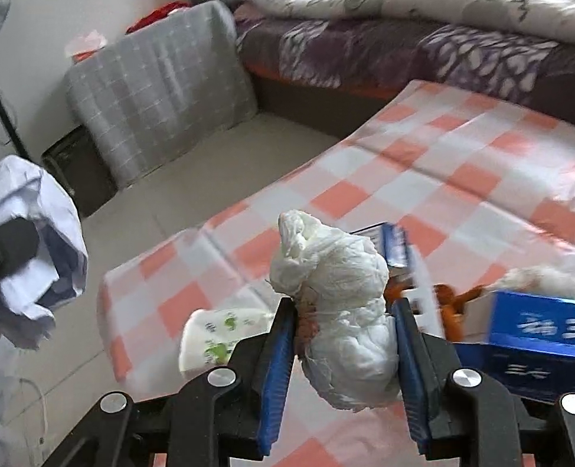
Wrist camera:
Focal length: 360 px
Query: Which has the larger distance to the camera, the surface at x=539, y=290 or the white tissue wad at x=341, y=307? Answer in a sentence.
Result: That's the surface at x=539, y=290.
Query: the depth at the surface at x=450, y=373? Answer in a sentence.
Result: The camera is 7.2 cm from the surface at x=450, y=373.
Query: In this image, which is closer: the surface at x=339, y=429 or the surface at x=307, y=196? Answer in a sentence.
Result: I'd say the surface at x=339, y=429.
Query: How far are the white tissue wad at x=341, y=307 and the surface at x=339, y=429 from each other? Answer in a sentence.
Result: I'd say 18.7 cm.
